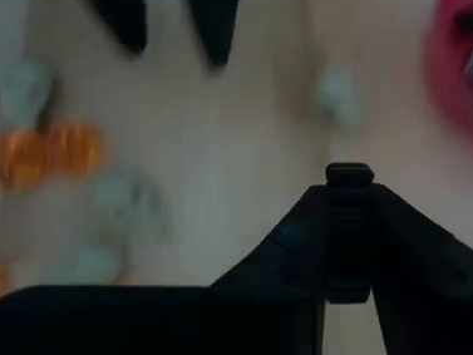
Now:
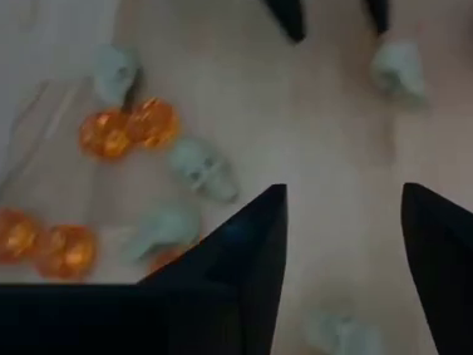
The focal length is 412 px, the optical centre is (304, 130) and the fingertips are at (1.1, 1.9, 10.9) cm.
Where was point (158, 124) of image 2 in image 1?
[79, 151]
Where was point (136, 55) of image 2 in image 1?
[51, 68]
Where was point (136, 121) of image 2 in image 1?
[54, 147]
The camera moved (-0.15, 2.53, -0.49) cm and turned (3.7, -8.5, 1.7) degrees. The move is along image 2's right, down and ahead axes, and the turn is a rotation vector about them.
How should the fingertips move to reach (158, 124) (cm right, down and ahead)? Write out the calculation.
Match in image 1: (79, 151)
Lens distortion: small
With the camera's turn undone = (79, 151) rotated by (-3.7, 8.5, -1.7) degrees = (153, 181)
Disparity in y = 181 − 124 = 57 px
Pixels from centre = 181 − 130 = 51 px
Depth = (focal length × move down − pixels from centre × move ahead) ÷ disparity = (412 × 2.53 − 51 × (-0.49)) ÷ 57 = (1042.36 − (-24.99)) ÷ 57 = 1067.35 ÷ 57 = 18.7 cm
Right of the camera = (x − centre x) × depth ÷ focal length = (158 − 304) × 18.7 ÷ 412 = -6.6 cm
Down from the camera = (y − centre y) × depth ÷ focal length = (124 − 130) × 18.7 ÷ 412 = -0.3 cm
From the fingertips = (right, down, depth) − fingertips = (-6.6, -0.3, 18.7) − (1.1, 1.9, 10.9) = (-7.7, -2.2, 7.8) cm
Between the fingers? no
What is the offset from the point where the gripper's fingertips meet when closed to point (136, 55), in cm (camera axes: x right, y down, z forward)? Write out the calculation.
Match in image 1: (51, 68)
Lens distortion: small
With the camera's turn undone = (51, 68) rotated by (-3.7, 8.5, -1.7) degrees = (129, 105)
Disparity in y = 105 − 55 = 50 px
Pixels from centre = 105 − 130 = -25 px
Depth = (focal length × move down − pixels from centre × move ahead) ÷ disparity = (412 × 2.53 − (-25) × (-0.49)) ÷ 50 = (1042.36 − 12.25) ÷ 50 = 1030.11 ÷ 50 = 20.6 cm
Right of the camera = (x − centre x) × depth ÷ focal length = (136 − 304) × 20.6 ÷ 412 = -8.4 cm
Down from the camera = (y − centre y) × depth ÷ focal length = (55 − 130) × 20.6 ÷ 412 = -3.8 cm
From the fingertips = (right, down, depth) − fingertips = (-8.4, -3.8, 20.6) − (1.1, 1.9, 10.9) = (-9.5, -5.7, 9.7) cm
Between the fingers? no
